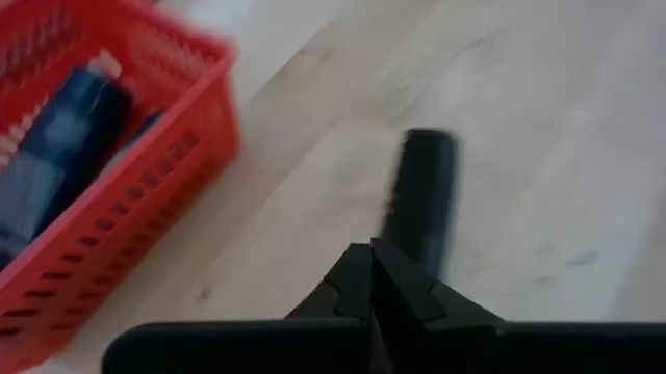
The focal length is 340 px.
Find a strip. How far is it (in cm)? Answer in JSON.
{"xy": [423, 197], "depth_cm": 14.9}
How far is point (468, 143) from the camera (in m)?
0.161
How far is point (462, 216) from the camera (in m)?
0.147
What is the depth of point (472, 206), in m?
0.148
